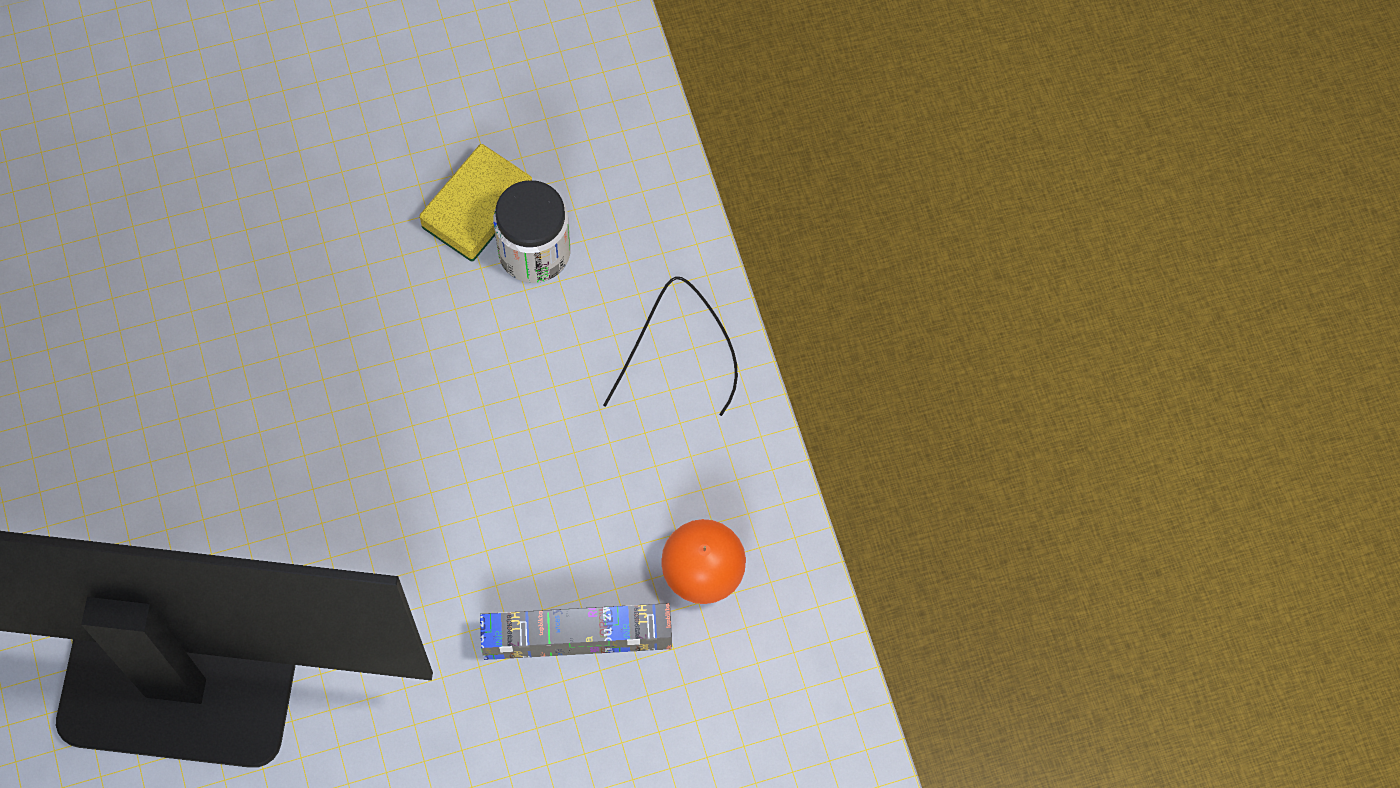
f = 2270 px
Looking through the camera, the spot at (529,209) is about 231 centimetres away.
The z-distance from the camera to the box located at (576,631) is 221 centimetres.
In the real scene, the sponge located at (471,202) and the spot at (1173,576) are separated by 120 centimetres, point to point.
From the lens, the monitor located at (199,617) is about 200 centimetres away.
In camera coordinates, the sponge located at (471,202) has a depth of 239 centimetres.
The image puts the spot at (1173,576) at a depth of 307 centimetres.
The distance from the camera to the spot at (60,721) comes out to 220 centimetres.
The scene depth at the spot at (688,597) is 222 centimetres.
